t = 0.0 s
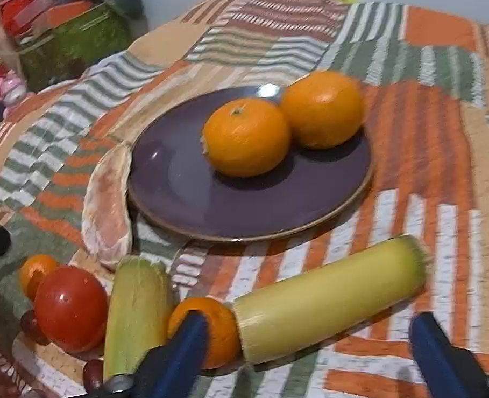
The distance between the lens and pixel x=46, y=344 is 17.3 cm.
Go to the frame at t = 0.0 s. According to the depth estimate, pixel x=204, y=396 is 14.6 cm from the camera.
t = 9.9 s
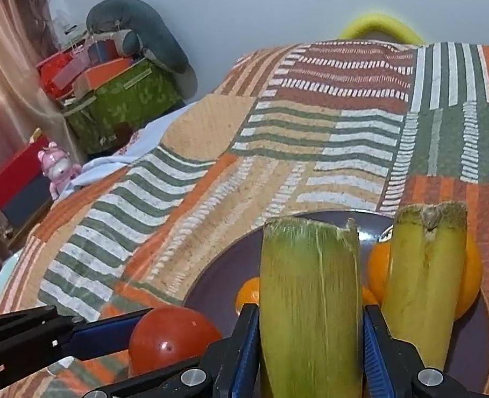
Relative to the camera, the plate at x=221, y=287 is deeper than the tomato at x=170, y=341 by 8.9 cm.
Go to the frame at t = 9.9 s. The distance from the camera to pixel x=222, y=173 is 36.6 cm.
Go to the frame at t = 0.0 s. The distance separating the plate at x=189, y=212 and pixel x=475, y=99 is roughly 33.7 cm.
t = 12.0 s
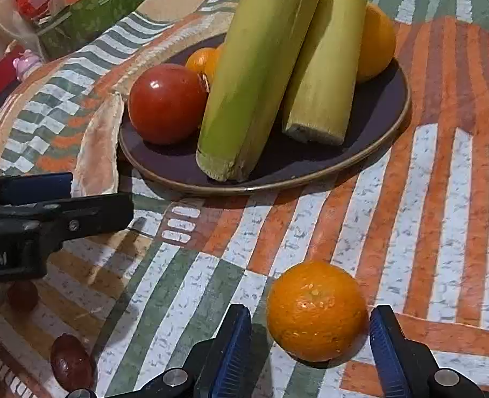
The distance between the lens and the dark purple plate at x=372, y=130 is 16.4 cm.
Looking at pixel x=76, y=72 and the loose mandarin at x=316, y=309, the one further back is pixel x=76, y=72.
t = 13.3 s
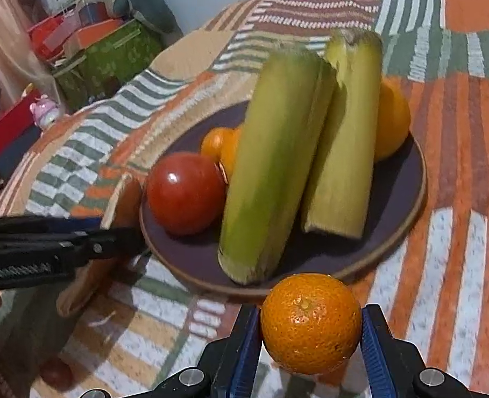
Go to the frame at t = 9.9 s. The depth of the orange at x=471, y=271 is 13.7 cm.
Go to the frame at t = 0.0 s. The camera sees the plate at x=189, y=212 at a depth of 22.7 cm.
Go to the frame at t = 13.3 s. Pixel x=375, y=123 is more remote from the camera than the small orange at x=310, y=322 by 5.9 cm.
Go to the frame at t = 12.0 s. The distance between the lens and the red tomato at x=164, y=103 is 17.8 cm.
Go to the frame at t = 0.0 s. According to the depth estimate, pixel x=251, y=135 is 22.2 cm from the camera.
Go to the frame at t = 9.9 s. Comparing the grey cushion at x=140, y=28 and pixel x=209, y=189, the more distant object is the grey cushion at x=140, y=28.
